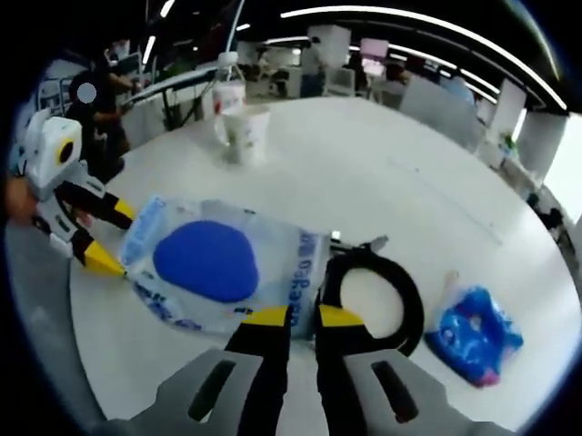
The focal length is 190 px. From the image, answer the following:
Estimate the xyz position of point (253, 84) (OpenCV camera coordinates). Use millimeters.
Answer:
(-1148, -3378, 3805)

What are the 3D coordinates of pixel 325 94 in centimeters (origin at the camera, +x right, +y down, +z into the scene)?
(38.8, -194.4, 246.6)

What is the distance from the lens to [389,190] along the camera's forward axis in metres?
0.265

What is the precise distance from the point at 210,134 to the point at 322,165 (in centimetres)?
26.3

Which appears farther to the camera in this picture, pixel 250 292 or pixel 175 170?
pixel 175 170

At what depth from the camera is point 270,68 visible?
325.3 centimetres

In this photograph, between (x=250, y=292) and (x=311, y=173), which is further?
(x=311, y=173)

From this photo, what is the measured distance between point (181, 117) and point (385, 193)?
187.8 centimetres

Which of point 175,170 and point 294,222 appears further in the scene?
point 175,170

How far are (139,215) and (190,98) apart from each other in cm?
165.2

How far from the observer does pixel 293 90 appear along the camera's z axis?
133.37 inches

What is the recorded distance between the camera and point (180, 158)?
29.0cm

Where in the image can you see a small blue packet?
(475,335)

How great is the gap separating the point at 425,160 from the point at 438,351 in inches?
15.95

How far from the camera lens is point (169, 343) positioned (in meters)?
0.105

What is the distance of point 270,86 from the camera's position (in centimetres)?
363.2

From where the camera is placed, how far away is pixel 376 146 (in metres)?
0.371

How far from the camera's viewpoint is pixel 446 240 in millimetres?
205
